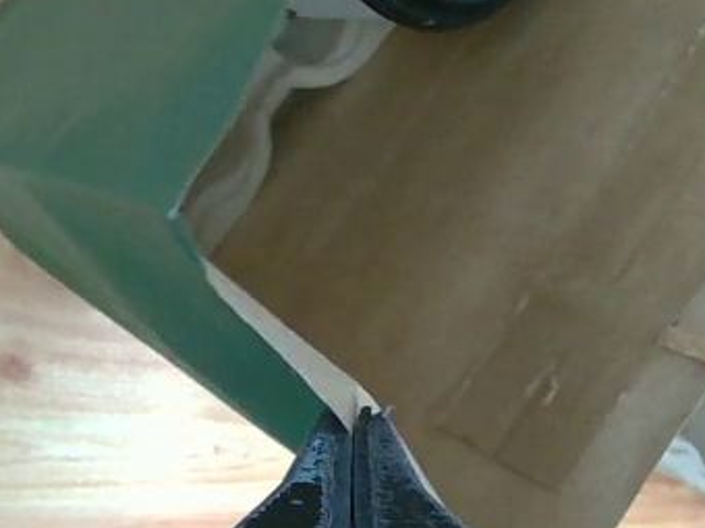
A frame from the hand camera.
The scene depth at point (635, 522) is 558 mm.
Comparing point (623, 42) with point (701, 512), the object at greater depth is point (701, 512).
From the camera's viewpoint, the farther of point (610, 90) and point (320, 98) is point (320, 98).
The camera's distance to point (577, 502) comes out to 178 mm.
Along the camera's viewing axis, point (40, 506) is 380 mm out.
